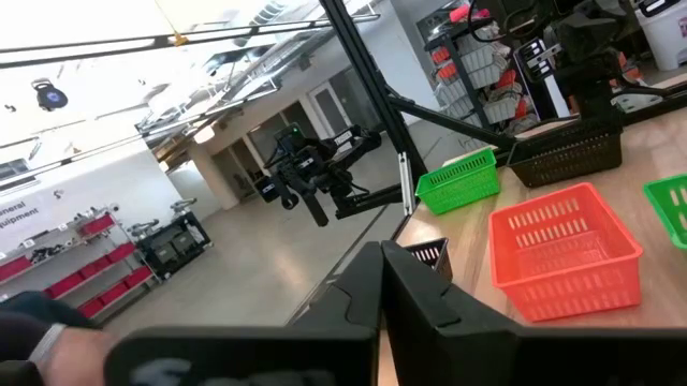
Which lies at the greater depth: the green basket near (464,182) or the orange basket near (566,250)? The green basket
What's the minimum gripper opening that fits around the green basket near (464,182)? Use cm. Around 13.3 cm
